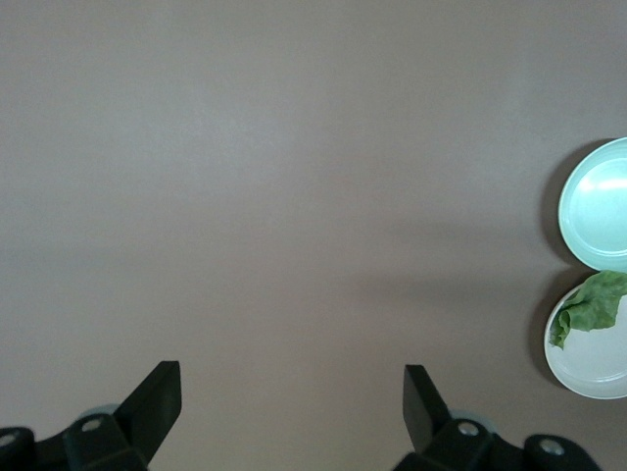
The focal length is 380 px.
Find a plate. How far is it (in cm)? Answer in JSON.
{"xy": [593, 201], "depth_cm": 55.3}
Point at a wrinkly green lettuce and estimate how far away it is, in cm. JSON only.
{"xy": [591, 308], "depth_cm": 56.4}
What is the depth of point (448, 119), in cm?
54.9
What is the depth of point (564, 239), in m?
0.546
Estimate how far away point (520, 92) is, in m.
0.539
